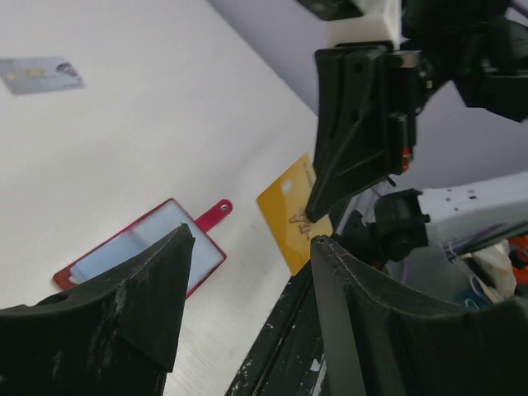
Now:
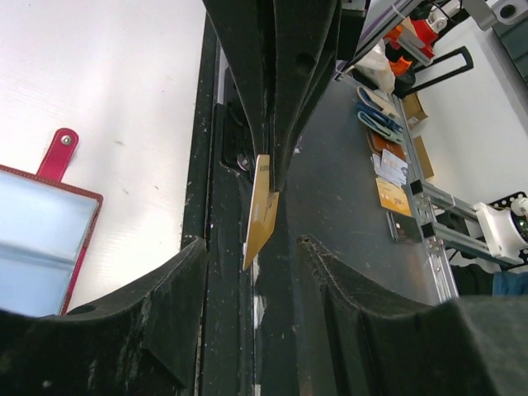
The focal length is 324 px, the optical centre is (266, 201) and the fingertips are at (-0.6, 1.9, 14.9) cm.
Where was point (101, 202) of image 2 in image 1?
[223, 260]
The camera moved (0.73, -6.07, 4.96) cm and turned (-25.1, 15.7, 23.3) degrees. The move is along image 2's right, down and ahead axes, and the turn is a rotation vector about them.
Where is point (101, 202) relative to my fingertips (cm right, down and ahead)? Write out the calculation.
Match in image 1: (223, 260)
Lens distortion: small
Without the rotation = (223, 260) rotated by (25.1, -15.7, -23.3) degrees = (127, 151)
Shift in y = 151 − 202 = -51 px
Pixels from centre = 151 − 201 = -50 px
Depth = (focal length × move down − pixels from centre × move ahead) / shift = (324 × (-6.07) − (-50) × 4.96) / (-51) = (-1966.68 − (-248)) / (-51) = -1718.68 / (-51) = 33.7 cm
Right of the camera = (x − centre x) × depth / focal length = (101 − 266) × 33.7 / 324 = -17.2 cm
Down from the camera = (y − centre y) × depth / focal length = (202 − 201) × 33.7 / 324 = 0.1 cm
Offset = (right, down, depth) − fingertips = (-17.2, 0.1, 33.7) − (-0.6, 1.9, 14.9) = (-16.6, -1.8, 18.8) cm
Between the fingers? no
